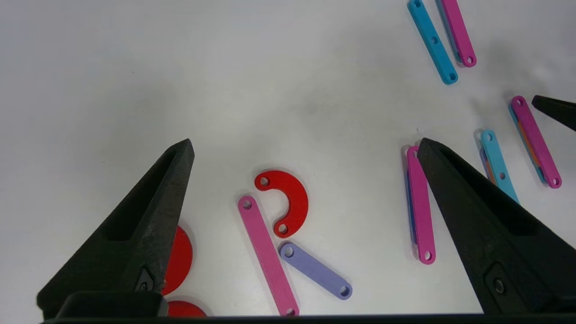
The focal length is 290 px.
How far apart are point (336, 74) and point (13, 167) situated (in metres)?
0.32

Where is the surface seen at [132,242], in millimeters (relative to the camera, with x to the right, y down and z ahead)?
(-39, 21, 74)

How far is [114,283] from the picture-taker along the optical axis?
0.06m

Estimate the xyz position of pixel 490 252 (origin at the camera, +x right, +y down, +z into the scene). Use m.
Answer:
(0.059, 0.026, 0.082)

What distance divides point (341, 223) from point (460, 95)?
0.23 m

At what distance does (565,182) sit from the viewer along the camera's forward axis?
38.6cm

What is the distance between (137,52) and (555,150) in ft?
1.75

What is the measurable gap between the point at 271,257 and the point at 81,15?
0.30 meters

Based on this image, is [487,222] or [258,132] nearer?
[487,222]

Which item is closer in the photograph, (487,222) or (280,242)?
(487,222)

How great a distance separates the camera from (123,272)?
0.219 feet

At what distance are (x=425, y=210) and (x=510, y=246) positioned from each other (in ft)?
0.88

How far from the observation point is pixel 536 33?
1.357 ft

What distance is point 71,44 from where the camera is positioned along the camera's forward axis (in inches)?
10.82

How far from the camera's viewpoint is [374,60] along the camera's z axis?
1.134 feet

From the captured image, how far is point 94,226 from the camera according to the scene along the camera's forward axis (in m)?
0.26

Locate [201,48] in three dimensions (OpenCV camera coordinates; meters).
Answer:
(-0.087, -0.116, 0.301)

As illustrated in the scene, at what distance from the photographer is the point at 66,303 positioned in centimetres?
5.8

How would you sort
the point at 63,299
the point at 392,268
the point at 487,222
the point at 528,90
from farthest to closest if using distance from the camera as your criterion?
the point at 528,90, the point at 392,268, the point at 487,222, the point at 63,299

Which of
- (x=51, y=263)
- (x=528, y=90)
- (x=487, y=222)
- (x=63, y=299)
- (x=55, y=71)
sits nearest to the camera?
(x=63, y=299)

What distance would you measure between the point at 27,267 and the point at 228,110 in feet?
0.72

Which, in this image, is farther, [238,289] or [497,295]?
[238,289]

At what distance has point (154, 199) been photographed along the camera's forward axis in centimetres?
8.7
